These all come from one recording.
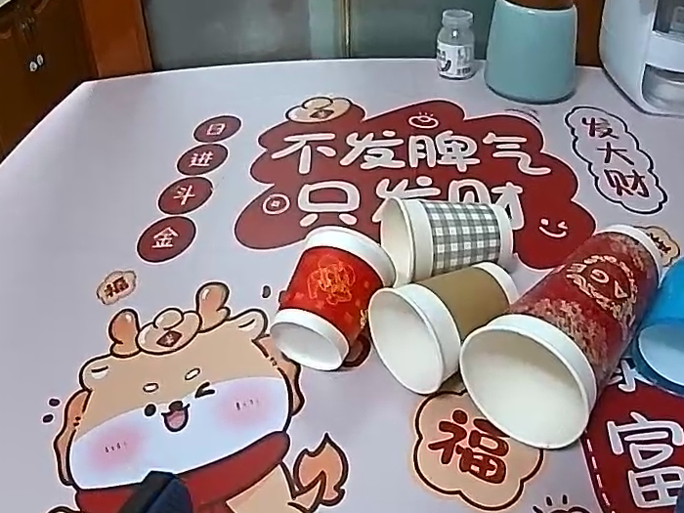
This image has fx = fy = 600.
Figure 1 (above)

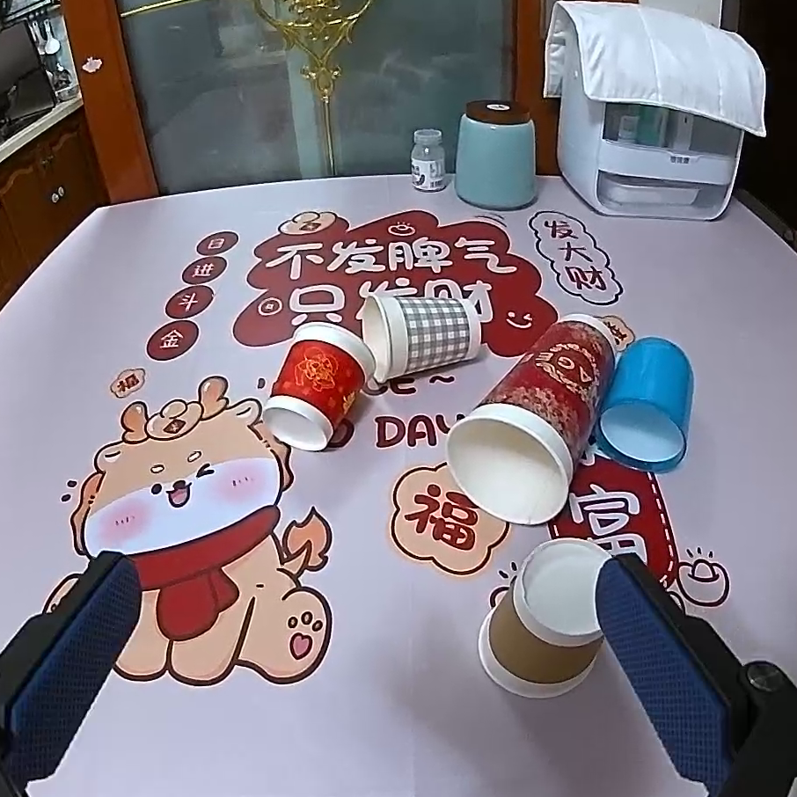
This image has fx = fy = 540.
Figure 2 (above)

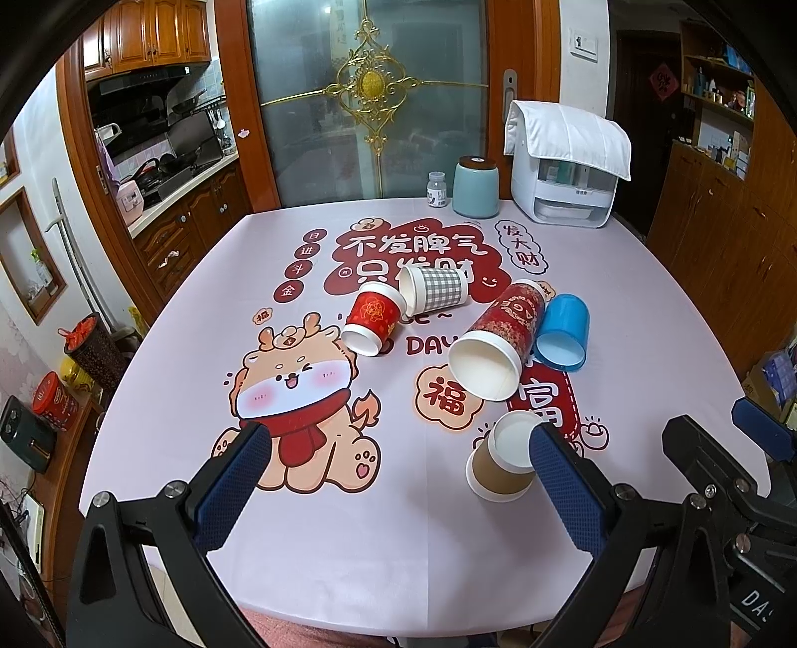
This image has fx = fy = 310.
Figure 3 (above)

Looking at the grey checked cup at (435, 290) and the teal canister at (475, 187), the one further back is the teal canister.
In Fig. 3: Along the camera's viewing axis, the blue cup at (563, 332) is 33.3 cm out.
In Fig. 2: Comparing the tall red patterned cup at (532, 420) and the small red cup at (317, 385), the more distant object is the small red cup.
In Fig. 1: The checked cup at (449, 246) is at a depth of 43.0 cm.
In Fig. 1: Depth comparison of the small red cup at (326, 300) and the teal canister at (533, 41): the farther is the teal canister.
